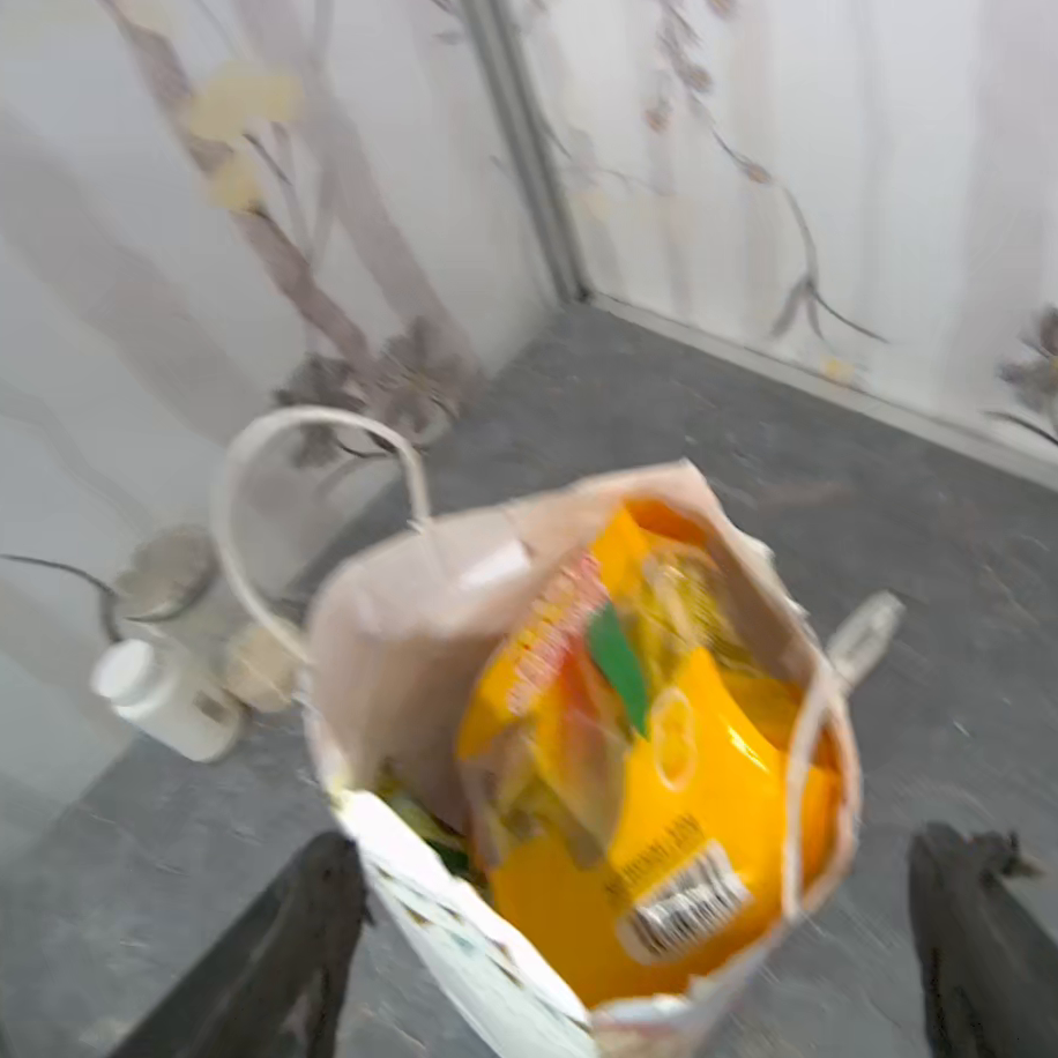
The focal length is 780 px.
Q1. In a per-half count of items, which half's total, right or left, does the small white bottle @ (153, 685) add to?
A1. left

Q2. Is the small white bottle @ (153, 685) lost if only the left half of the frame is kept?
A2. no

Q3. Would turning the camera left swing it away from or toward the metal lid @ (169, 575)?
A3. toward

